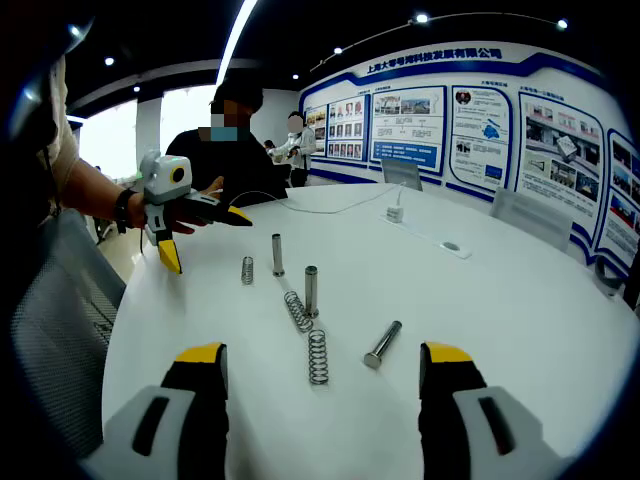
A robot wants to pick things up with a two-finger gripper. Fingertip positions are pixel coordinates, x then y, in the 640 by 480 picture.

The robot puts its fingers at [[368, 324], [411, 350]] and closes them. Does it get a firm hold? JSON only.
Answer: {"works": true}

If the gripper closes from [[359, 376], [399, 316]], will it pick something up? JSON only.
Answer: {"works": true}

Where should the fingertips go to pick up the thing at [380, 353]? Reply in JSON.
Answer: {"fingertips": [[369, 337], [400, 350]]}

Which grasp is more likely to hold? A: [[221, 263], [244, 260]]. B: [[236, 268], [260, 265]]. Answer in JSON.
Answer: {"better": "B", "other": "misses"}

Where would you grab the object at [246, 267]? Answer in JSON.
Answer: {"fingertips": [[235, 271], [260, 269]]}

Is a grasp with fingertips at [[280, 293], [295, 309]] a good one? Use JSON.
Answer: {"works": false, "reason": "finger_hits_object"}

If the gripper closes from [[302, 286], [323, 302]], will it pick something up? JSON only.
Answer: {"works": true}

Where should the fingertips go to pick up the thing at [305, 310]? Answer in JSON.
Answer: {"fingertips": [[291, 284], [326, 309]]}

